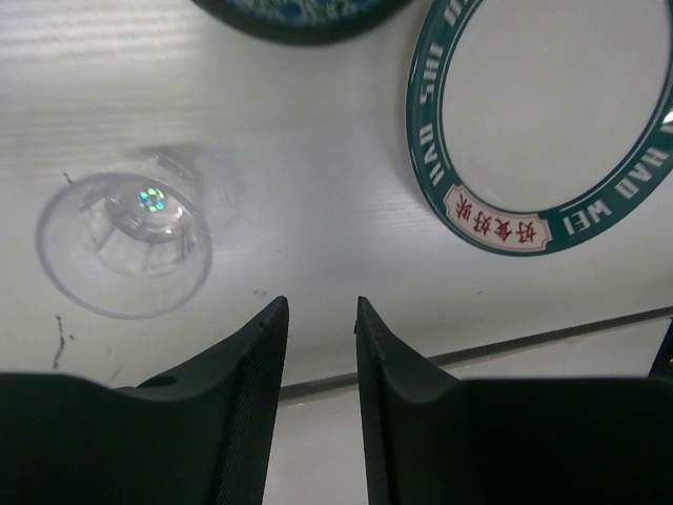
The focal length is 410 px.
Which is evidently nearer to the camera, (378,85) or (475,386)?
(475,386)

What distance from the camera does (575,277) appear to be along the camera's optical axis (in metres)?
0.32

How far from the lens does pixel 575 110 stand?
25.1cm

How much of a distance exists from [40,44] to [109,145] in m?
0.05

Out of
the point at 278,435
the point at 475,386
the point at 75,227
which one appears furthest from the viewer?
the point at 278,435

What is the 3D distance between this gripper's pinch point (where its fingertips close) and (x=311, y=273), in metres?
0.12

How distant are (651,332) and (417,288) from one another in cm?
24.0

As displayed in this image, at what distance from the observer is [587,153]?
0.871 ft

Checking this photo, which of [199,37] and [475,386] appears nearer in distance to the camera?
[475,386]

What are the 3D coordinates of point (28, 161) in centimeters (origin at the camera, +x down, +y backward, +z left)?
(-4.6, -19.9, 15.0)

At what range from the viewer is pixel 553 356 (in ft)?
1.14

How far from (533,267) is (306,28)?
227 mm

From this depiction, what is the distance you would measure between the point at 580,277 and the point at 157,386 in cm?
33.5

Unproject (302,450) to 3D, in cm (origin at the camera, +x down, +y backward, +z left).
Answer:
(15.4, -32.6, 2.7)

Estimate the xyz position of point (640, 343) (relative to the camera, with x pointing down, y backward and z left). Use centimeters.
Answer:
(7.8, -36.7, -27.4)

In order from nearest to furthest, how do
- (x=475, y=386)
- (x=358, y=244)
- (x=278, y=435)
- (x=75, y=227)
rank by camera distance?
1. (x=475, y=386)
2. (x=75, y=227)
3. (x=358, y=244)
4. (x=278, y=435)

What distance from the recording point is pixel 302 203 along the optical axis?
0.24m

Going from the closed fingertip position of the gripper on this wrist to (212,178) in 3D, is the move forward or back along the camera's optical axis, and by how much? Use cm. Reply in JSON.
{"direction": "forward", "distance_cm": 7.4}

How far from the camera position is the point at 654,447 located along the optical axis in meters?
0.03

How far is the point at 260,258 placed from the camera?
25.1 centimetres

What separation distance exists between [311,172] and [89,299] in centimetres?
14.8

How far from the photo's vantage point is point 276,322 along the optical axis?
0.394 feet

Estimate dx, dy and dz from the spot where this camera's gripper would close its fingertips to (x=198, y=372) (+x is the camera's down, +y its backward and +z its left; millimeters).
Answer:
(6, 70, 21)

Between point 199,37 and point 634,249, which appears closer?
point 199,37

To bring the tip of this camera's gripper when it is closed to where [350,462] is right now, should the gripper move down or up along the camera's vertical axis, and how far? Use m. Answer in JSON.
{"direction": "down", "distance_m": 0.157}

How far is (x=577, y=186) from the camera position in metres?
0.28

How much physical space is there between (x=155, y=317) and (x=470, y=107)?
22.4 centimetres
